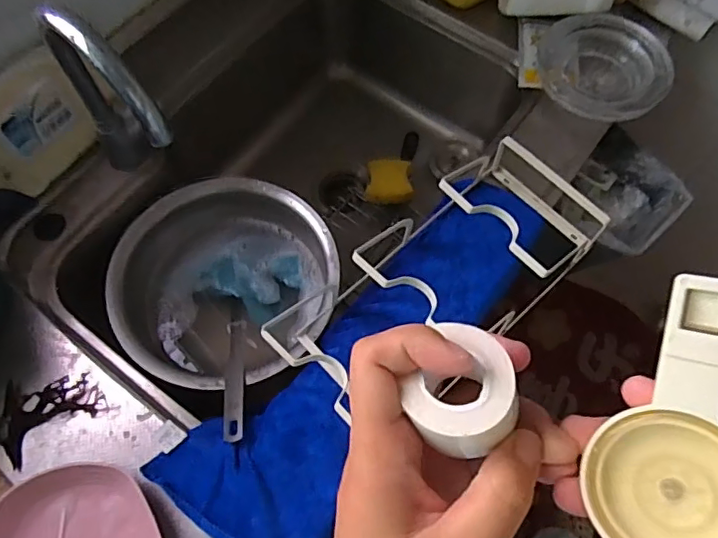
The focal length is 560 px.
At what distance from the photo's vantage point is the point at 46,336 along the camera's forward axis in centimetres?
65.1

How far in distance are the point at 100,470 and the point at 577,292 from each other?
1.303 metres

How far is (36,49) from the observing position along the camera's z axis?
2.112 ft

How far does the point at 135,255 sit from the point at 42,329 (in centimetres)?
14.6

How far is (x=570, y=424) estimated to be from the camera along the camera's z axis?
0.771 feet

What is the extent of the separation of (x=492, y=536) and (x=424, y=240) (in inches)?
20.65

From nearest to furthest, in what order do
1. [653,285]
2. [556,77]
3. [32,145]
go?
[32,145]
[556,77]
[653,285]

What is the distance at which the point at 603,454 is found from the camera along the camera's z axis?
0.723 ft

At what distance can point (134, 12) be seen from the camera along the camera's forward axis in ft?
2.576

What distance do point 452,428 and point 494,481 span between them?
0.027 meters

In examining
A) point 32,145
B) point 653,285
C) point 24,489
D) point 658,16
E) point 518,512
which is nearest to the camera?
point 518,512

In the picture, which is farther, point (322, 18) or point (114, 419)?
point (322, 18)

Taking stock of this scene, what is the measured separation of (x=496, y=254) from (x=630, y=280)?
97.0 cm

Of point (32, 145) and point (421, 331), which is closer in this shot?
point (421, 331)

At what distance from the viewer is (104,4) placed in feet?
2.456

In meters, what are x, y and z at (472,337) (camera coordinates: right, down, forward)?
(0.046, 0.028, 0.228)

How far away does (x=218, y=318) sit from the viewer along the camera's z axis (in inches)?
31.12

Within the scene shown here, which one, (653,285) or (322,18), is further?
(653,285)

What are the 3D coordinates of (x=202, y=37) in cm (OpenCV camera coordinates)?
(-24.0, -35.5, 85.7)

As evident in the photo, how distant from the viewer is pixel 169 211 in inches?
30.39

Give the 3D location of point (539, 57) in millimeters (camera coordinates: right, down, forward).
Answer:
(248, -291, 768)

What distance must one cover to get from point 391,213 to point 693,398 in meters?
0.759

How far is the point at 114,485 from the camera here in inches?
22.18
